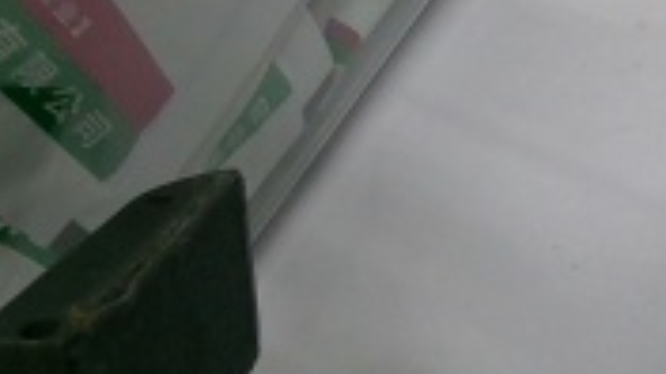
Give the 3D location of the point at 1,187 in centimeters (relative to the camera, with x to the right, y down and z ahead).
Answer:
(-3.2, 0.0, 9.1)

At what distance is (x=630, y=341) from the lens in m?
0.127

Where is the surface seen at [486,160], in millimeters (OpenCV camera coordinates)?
(28, -5, 149)

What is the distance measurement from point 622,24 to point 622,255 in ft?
0.178

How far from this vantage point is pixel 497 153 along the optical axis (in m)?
0.150

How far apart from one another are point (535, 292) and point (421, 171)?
1.22 inches

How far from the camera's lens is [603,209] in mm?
141

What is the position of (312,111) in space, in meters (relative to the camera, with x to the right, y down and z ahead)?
(-0.003, -0.012, 0.139)

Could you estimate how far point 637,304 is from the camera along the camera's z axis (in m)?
0.130

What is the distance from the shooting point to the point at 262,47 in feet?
0.385

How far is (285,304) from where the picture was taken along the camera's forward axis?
140mm

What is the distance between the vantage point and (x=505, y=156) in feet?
0.490

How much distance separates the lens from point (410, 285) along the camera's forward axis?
0.454ft

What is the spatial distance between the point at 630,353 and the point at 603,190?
0.031 meters

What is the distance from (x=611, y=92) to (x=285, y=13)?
0.070 m

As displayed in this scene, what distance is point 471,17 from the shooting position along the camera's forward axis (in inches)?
6.64

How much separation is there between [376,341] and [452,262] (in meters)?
0.019
